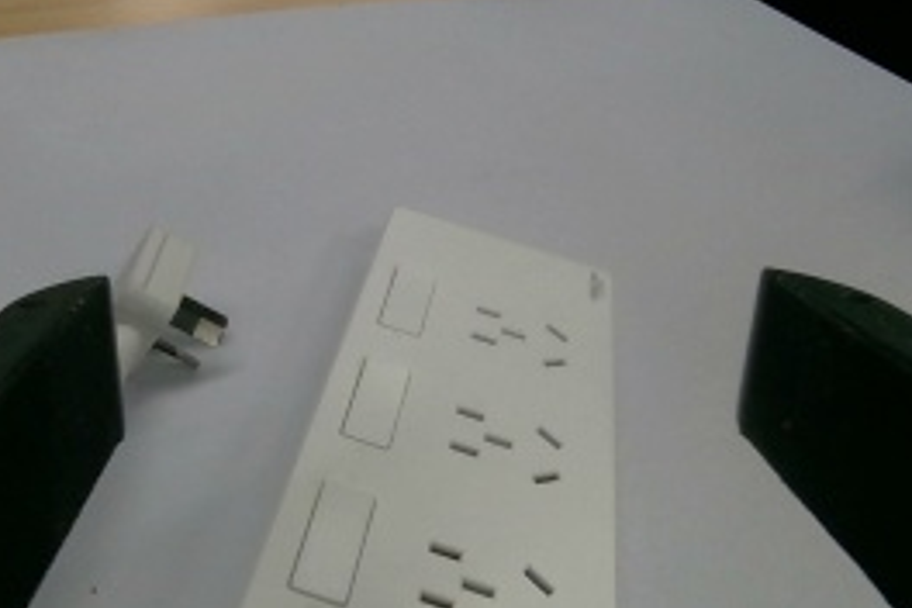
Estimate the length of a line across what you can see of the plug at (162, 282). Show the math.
Real size ≈ 4.0 cm
Edges: (154, 228), (175, 358)
Size in pixels = sqrt((175 - 154)^2 + (358 - 228)^2) = 132 px
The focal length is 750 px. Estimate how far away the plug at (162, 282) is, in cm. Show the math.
Distance from the camera = focal length * real size / size in pixels = 750 * 4.0 / 132 = 22.7 cm
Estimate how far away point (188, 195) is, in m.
0.301
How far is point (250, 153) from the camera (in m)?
0.329
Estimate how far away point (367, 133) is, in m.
0.361
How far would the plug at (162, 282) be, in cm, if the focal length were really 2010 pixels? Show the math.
Distance from the camera = focal length * real size / size in pixels = 2010 * 4.0 / 132 = 60.9 cm
